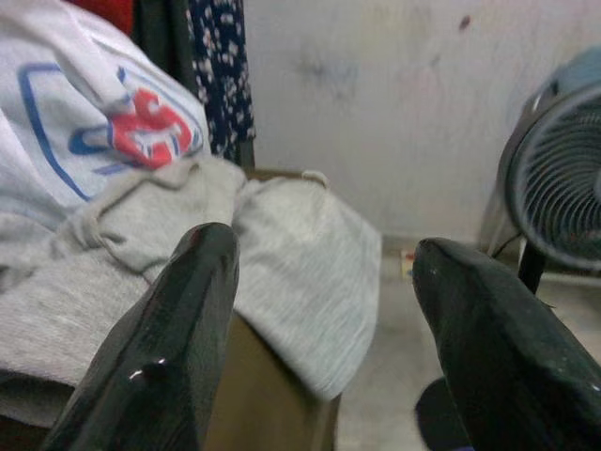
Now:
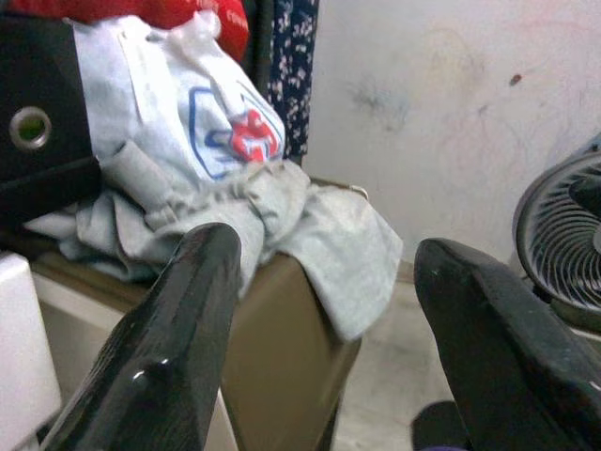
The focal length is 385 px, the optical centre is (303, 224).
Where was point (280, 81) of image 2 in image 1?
[207, 58]
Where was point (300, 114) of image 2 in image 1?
[241, 94]
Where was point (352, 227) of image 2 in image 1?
[310, 234]
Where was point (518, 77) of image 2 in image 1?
[468, 19]
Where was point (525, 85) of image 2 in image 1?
[475, 27]
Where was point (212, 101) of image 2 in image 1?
[64, 84]
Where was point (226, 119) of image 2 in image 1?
[96, 109]
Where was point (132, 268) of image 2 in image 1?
out of view
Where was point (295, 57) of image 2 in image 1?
[222, 30]
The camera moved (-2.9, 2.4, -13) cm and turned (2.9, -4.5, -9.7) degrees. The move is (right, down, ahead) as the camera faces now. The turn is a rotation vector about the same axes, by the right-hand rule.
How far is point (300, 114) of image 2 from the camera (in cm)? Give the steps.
Match in image 1: (241, 94)
Lens distortion: small
With the camera's turn undone = (241, 94) rotated by (-2.9, 4.5, 9.7) degrees = (293, 110)
Parallax in x = 293 - 300 = -7 px, too small to triangulate
Depth by eye ≈ 135.9 cm
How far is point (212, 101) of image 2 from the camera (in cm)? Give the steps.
Match in image 1: (64, 84)
Lens distortion: small
With the camera's turn undone = (64, 84) rotated by (-2.9, 4.5, 9.7) degrees = (131, 78)
Parallax in x = 131 - 212 = -81 px
Pixels from centre = 131 - 303 = -172 px
Depth = (focal length * move right - pixels from centre * move ahead) / parallax = (385 * (-2.9) - (-172) * (-13)) / (-81) = (-1116.5 - 2236) / (-81) = -3352.5 / (-81) = 41.4 cm
